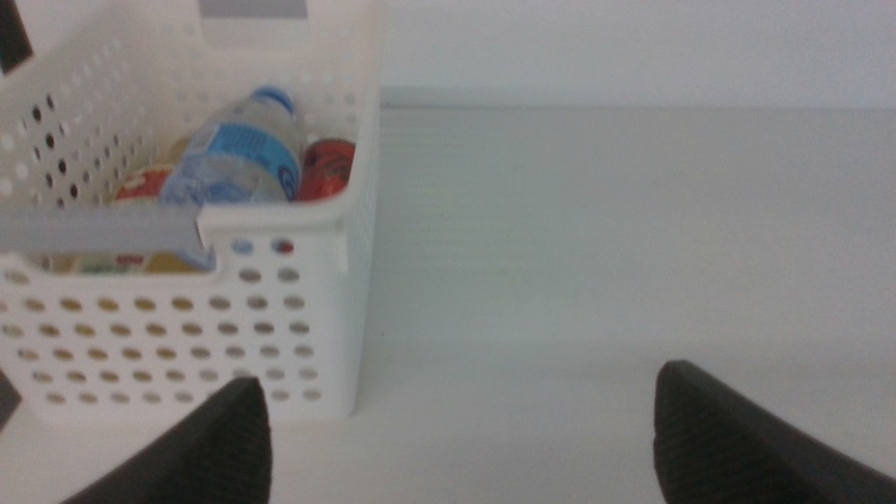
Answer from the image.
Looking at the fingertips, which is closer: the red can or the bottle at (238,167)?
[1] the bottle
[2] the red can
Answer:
1
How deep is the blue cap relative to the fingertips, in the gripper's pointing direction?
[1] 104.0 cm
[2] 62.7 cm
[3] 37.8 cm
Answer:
3
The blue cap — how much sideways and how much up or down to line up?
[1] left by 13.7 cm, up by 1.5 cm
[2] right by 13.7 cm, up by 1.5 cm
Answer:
1
